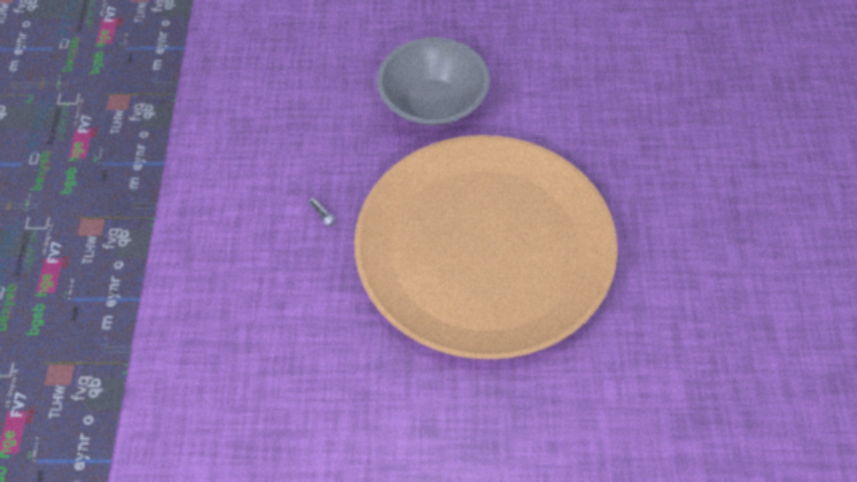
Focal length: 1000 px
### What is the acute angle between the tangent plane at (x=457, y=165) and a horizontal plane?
21°

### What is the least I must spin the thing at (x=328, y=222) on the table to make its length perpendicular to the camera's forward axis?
52°

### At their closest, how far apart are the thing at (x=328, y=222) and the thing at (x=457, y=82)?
8.3 cm

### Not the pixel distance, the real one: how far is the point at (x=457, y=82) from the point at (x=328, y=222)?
15.3 cm

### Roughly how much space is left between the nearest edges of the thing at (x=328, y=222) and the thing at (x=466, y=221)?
1.7 cm

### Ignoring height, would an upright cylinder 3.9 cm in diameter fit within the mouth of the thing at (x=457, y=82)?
yes

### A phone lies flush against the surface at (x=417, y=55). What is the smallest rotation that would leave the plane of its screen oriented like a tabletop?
53°

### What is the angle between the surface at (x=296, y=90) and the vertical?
90°

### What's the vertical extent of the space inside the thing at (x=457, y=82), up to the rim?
2.2 cm

